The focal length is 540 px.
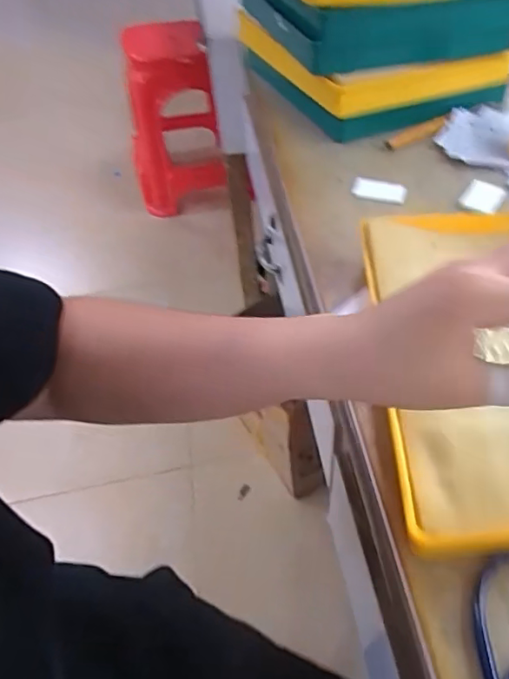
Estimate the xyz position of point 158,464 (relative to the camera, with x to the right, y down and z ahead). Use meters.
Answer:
(-0.178, 0.253, 1.173)

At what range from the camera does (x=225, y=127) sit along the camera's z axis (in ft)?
3.142

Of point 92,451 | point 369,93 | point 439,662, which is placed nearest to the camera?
point 439,662

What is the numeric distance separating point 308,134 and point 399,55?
0.137m

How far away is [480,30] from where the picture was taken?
0.556 m

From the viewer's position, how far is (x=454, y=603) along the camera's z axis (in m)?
0.278

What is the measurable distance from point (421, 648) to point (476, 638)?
0.094 feet

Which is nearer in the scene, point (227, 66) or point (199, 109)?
point (227, 66)

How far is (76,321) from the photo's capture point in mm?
327

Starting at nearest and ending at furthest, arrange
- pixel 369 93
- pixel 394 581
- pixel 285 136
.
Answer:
pixel 394 581 < pixel 369 93 < pixel 285 136

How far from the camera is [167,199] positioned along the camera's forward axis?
6.190ft

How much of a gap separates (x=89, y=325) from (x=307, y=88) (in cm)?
40.8

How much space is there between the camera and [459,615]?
27.4 centimetres

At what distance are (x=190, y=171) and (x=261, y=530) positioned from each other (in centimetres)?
117.5

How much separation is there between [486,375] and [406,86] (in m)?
0.486

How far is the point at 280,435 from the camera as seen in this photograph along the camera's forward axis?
1.032m

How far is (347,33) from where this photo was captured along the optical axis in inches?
21.31

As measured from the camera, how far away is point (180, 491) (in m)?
1.151

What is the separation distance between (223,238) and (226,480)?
3.370 feet

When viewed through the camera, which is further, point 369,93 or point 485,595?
point 369,93

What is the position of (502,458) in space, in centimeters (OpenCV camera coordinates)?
(14.8, 7.1, 30.0)

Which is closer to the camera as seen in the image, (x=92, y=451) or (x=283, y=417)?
(x=283, y=417)

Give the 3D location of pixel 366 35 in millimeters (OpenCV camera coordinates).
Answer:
(121, -319, 544)
